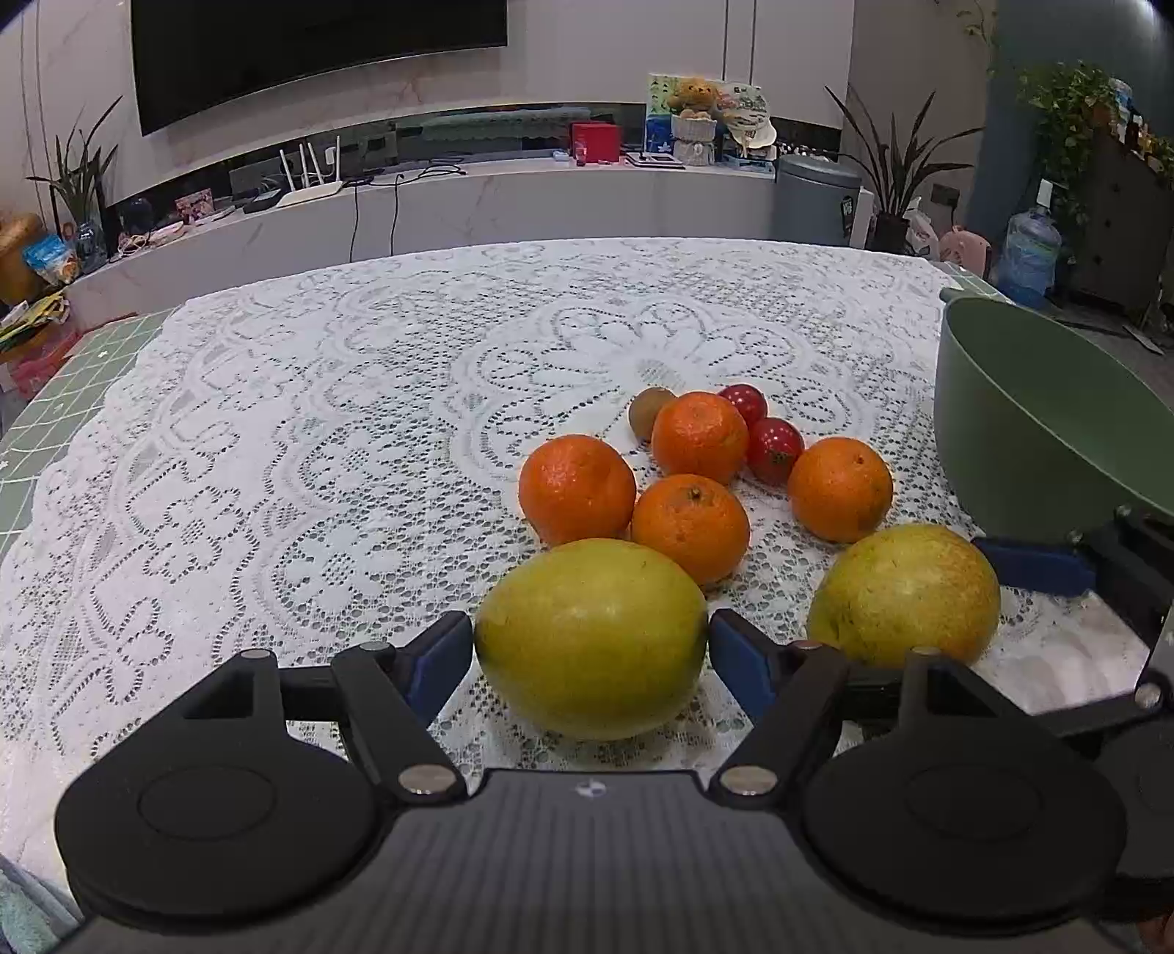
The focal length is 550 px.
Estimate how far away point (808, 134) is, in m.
1.534
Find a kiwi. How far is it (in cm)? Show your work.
Position in the image: (650, 410)
Endpoints: (633, 433), (661, 387)
Apparent span = √((661 - 633)² + (433 - 387)²) = 54 px
Actual span ≈ 2.7 cm
Distance = focal length · actual span / apparent span = 550 · 2.7 / 54 = 27.5 cm
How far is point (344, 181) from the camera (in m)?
1.348
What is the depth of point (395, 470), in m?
0.258
